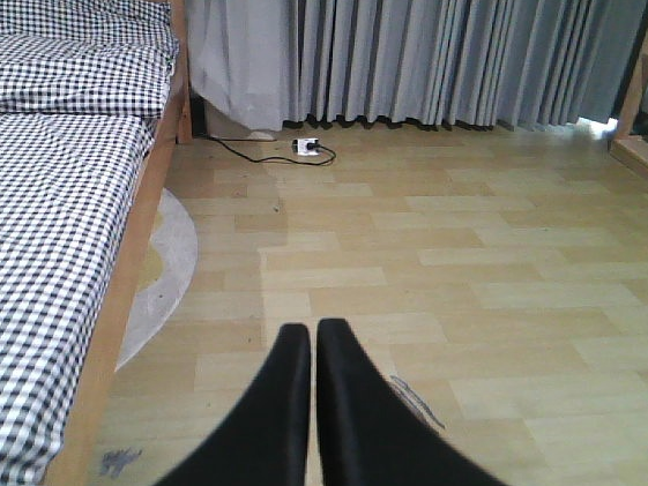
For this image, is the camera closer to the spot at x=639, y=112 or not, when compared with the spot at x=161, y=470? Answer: No
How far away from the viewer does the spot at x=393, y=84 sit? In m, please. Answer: Maybe 2.75m.
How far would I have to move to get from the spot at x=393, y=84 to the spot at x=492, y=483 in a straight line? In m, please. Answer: Best guess: 2.81m.
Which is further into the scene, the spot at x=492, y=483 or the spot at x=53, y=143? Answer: That's the spot at x=53, y=143.
